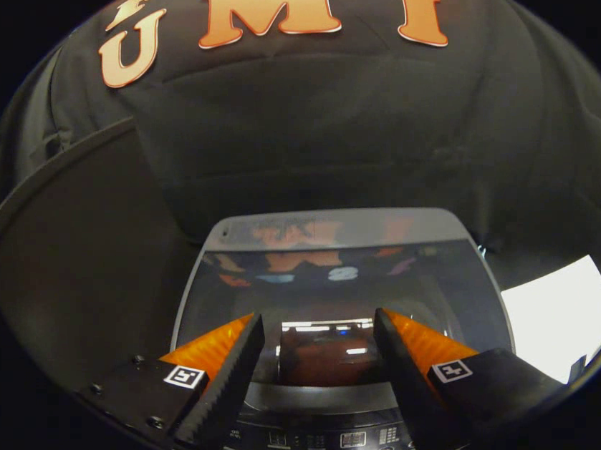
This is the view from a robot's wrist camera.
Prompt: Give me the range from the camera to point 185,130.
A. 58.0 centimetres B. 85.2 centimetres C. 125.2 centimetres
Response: A. 58.0 centimetres

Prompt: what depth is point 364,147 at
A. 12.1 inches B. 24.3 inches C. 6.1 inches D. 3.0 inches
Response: B. 24.3 inches

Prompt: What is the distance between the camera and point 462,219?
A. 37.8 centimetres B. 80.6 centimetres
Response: B. 80.6 centimetres

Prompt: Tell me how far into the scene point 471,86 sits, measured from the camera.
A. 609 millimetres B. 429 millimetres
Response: B. 429 millimetres

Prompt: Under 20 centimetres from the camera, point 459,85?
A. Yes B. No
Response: B. No

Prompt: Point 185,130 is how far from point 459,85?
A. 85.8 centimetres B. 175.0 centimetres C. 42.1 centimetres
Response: A. 85.8 centimetres

